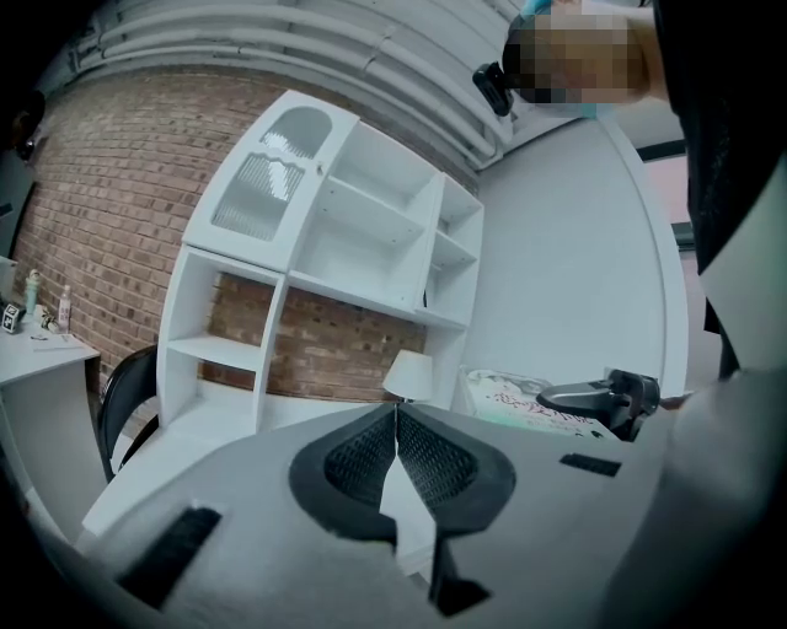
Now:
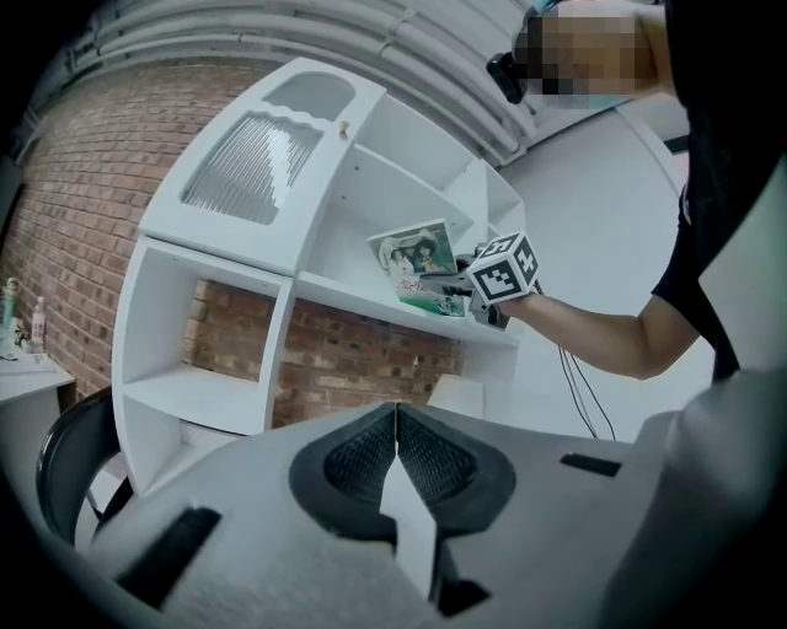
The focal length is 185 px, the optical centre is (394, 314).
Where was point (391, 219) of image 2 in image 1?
[363, 226]
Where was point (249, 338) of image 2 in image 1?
[253, 316]
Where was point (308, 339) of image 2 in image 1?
[297, 318]
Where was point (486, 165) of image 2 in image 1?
[447, 178]
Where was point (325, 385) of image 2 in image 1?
[310, 353]
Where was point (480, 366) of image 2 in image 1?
[438, 346]
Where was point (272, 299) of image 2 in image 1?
[271, 287]
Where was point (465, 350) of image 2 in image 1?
[427, 334]
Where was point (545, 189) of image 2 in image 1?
[516, 193]
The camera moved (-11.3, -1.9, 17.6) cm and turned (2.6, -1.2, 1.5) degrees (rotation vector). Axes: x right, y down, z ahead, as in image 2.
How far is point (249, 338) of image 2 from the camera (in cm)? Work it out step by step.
In image 1: (253, 316)
Lens distortion: too large to triangulate
Estimated depth ≈ 45.5 cm
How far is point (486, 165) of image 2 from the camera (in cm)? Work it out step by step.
In image 1: (447, 178)
Lens distortion: too large to triangulate
Estimated depth ≈ 54.3 cm
